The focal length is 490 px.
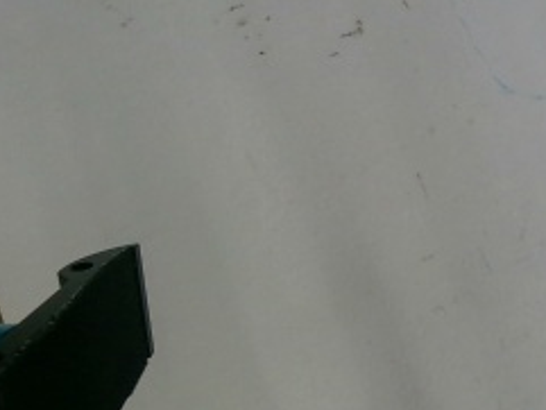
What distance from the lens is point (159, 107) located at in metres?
0.291

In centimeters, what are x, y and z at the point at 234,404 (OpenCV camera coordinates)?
(-2.0, 10.5, 25.6)

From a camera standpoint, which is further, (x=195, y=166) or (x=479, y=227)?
(x=195, y=166)

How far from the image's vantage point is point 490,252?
253mm

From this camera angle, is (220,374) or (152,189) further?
(152,189)

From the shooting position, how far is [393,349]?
251 millimetres

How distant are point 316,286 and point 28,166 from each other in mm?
176

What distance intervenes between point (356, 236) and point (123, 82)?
0.160 metres

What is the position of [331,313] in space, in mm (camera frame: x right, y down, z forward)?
(32, 58, 258)

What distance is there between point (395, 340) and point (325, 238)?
0.216ft

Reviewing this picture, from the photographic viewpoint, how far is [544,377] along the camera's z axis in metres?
0.238

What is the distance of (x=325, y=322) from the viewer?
0.846ft

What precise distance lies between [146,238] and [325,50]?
14.6 cm

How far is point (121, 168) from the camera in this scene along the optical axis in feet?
0.943

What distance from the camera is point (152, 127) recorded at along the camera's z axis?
0.289 meters

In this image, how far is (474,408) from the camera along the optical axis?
0.240 meters

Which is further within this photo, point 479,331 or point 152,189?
point 152,189

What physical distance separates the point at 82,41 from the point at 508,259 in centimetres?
27.2

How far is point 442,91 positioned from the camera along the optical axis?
27.2 centimetres

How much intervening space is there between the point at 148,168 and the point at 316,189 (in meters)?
0.095

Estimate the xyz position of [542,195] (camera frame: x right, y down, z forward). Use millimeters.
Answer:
(147, -5, 255)
